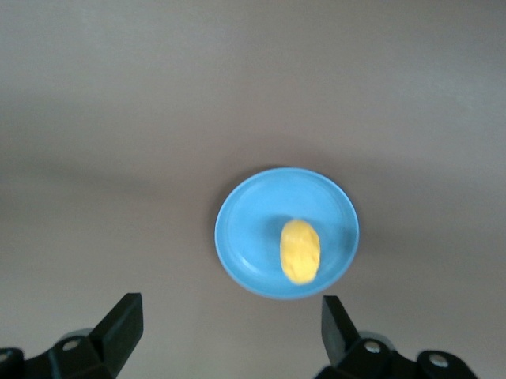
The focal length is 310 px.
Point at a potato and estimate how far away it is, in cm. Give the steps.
Position in the image: (300, 251)
Endpoints: (300, 219), (300, 284)
Size in pixels = 284 - 219 = 65 px
Real size ~ 8.9 cm
Distance from the camera = focal length * real size / size in pixels = 310 * 8.9 / 65 = 42.4 cm
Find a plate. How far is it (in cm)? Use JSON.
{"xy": [244, 230], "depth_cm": 43.5}
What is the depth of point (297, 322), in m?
0.490
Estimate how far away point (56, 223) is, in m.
0.450
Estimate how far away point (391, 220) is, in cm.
43.2
